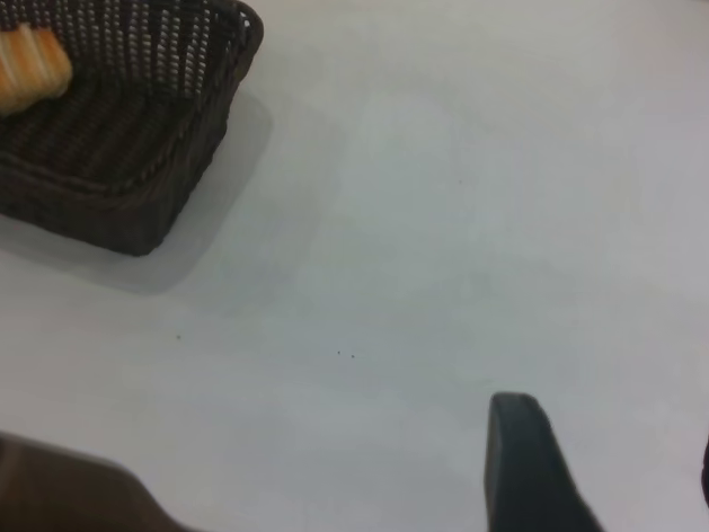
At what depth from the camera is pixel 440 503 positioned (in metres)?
0.407

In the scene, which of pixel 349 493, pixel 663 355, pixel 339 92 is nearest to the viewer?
pixel 349 493

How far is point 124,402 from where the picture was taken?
1.381 ft

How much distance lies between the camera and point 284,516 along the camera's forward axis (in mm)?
395

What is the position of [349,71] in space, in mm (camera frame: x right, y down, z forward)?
(-4, -165, 584)

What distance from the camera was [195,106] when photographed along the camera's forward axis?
1.357 ft

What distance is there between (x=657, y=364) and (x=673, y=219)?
0.128m

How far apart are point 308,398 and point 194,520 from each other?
9.6 cm

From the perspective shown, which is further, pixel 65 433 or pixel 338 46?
pixel 338 46

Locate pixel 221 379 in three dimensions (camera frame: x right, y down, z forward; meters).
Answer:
(-0.084, 0.072, 0.433)

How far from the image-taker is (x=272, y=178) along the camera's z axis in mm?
518

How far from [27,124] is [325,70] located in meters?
0.236

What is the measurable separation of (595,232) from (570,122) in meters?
0.110

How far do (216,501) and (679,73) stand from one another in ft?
1.723

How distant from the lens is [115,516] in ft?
1.272

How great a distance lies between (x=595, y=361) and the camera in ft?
1.520

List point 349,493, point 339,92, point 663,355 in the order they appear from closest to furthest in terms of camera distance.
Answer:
point 349,493 → point 663,355 → point 339,92

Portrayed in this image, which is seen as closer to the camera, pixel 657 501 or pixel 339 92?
pixel 657 501

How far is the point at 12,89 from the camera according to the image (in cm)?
48.8

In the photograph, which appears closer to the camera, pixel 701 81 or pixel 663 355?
pixel 663 355

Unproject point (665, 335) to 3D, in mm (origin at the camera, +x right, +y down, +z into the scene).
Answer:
(214, 48, 478)

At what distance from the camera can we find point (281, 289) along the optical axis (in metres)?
0.470

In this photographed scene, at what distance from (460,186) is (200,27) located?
0.727 feet
